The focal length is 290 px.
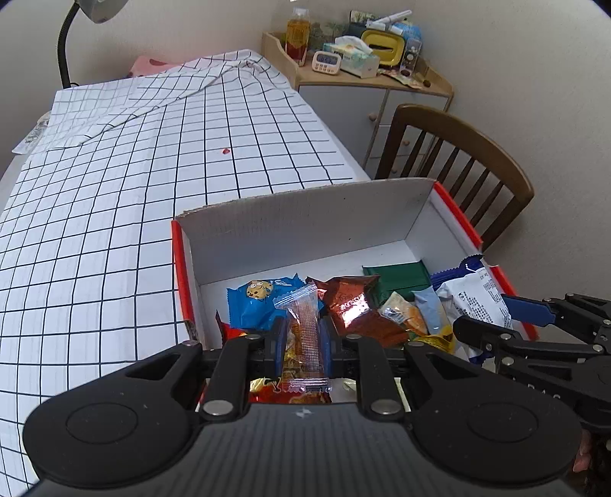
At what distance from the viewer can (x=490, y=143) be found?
1.979ft

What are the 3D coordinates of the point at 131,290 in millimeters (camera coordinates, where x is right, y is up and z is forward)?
(-198, -41, 287)

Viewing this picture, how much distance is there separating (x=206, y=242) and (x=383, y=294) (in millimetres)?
194

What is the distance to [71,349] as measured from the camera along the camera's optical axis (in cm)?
23.0

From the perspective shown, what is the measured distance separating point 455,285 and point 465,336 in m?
0.038

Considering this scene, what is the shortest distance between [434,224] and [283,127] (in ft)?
1.157

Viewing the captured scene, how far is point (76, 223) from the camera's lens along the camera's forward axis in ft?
1.077

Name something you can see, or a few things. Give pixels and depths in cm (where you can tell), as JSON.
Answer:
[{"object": "checked cloth", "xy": [153, 191], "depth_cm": 38.2}, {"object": "green packet", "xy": [397, 279], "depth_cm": 32.4}, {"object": "clear-wrapped orange wafer stick", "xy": [307, 337]}, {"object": "blue cookie packet", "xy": [256, 302], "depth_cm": 25.2}, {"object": "brown packet", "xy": [355, 306], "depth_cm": 24.9}]

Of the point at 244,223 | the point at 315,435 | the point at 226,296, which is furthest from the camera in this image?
the point at 226,296

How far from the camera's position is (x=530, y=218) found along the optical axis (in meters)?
0.677

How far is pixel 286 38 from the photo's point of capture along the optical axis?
642mm

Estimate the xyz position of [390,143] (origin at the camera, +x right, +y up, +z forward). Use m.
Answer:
(0.256, 0.327, 0.769)

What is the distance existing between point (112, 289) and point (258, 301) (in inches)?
7.45

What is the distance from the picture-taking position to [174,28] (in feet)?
2.030

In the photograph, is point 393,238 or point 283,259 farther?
point 393,238

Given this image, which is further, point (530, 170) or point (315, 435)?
point (530, 170)

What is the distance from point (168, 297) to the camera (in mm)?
290

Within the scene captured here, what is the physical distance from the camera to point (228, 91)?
1.981 feet
